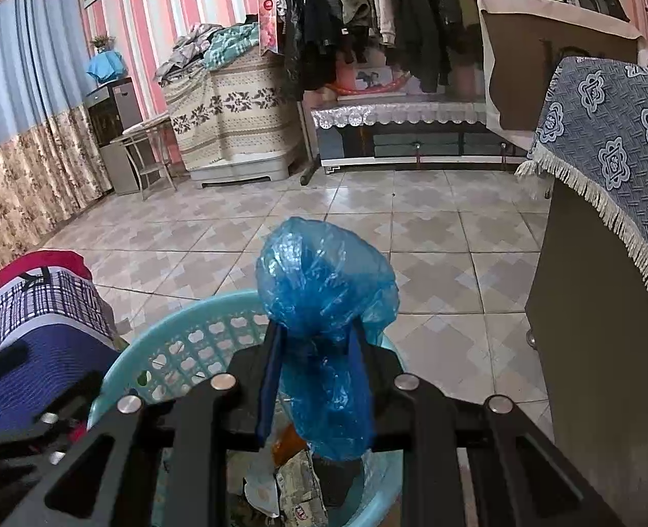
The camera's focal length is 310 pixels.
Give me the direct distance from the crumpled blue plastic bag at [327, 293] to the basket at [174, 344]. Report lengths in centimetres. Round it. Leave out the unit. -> 23
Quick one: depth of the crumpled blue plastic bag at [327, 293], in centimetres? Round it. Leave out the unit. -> 11
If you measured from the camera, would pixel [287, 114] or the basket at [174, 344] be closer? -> basket at [174, 344]
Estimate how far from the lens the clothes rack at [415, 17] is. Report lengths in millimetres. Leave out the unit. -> 1105
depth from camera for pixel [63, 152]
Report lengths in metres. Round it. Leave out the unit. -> 1.88
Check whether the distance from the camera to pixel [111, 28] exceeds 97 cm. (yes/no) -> Yes.
